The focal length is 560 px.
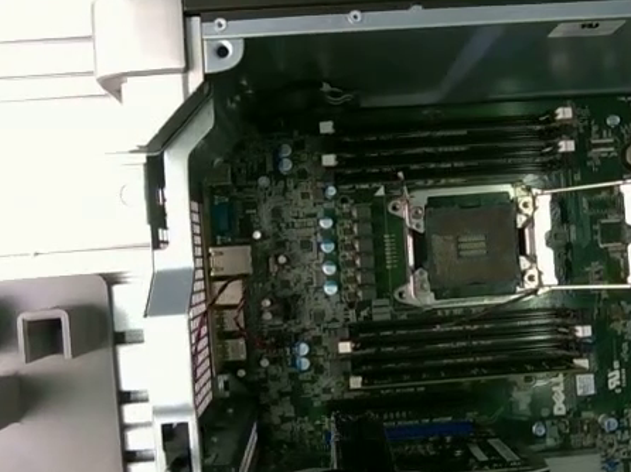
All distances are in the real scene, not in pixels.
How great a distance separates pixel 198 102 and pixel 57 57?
8.32 inches

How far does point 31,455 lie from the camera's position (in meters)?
0.363

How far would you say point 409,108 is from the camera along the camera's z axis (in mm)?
360

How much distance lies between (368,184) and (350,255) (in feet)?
0.152

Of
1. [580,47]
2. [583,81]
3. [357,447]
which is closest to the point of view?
[357,447]

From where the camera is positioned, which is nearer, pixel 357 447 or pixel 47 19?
pixel 357 447

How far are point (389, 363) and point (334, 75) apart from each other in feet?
0.582

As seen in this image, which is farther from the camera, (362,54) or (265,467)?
(265,467)

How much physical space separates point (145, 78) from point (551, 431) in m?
0.317

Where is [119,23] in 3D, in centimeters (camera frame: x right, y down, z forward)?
(-7.2, -7.8, 20.8)

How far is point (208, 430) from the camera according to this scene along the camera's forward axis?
289 millimetres

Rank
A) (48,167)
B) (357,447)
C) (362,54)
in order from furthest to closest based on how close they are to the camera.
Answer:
1. (48,167)
2. (362,54)
3. (357,447)

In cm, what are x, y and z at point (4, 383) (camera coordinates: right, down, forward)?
(-19.6, 9.4, 35.3)

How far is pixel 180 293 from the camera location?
0.693 feet

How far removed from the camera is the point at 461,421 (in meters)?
0.351

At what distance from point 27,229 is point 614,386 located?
0.398 metres

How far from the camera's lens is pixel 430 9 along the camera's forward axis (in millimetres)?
211

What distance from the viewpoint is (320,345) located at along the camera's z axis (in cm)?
35.3

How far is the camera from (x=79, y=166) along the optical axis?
14.76 inches

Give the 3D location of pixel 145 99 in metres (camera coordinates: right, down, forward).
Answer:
(-0.063, -0.051, 0.210)

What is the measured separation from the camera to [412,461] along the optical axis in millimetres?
302

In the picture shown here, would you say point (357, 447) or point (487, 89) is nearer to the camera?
point (357, 447)

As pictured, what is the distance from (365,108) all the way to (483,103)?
76 mm
